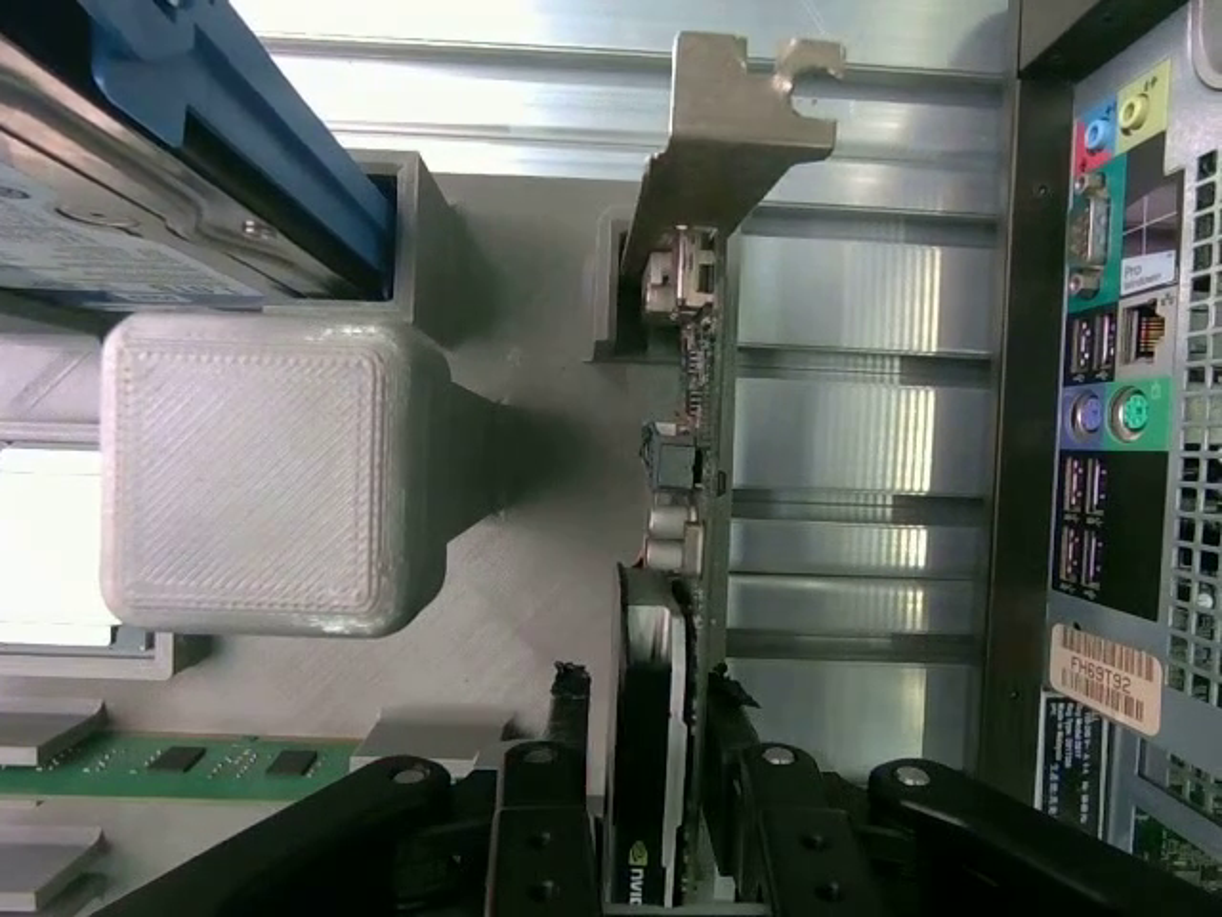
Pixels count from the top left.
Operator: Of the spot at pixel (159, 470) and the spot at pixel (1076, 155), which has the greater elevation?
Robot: The spot at pixel (159, 470)
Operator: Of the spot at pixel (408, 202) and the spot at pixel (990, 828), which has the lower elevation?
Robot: The spot at pixel (408, 202)
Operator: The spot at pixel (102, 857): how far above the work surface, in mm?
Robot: 0 mm
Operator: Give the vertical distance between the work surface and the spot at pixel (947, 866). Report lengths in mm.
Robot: 120 mm
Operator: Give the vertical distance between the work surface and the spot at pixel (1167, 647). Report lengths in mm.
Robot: 59 mm
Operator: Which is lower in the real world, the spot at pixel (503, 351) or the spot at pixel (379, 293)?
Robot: The spot at pixel (503, 351)
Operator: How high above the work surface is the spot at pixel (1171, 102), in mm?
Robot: 51 mm
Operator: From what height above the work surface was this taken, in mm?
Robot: 208 mm
